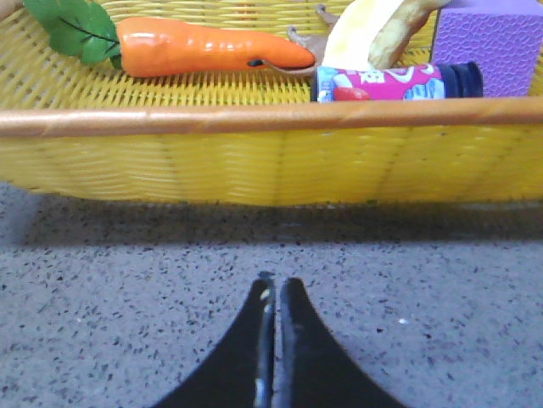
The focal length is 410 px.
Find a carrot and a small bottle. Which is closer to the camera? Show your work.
Carrot: pixel (159, 47), depth ≈ 29.4 cm
Small bottle: pixel (428, 81), depth ≈ 20.1 cm
Depths: 20.1 < 29.4
Closer: small bottle
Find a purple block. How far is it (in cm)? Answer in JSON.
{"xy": [496, 34], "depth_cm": 25.2}
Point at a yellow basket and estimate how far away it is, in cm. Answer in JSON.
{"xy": [97, 133], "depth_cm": 13.7}
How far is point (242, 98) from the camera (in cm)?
29.6
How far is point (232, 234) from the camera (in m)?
0.194
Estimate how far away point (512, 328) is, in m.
0.158
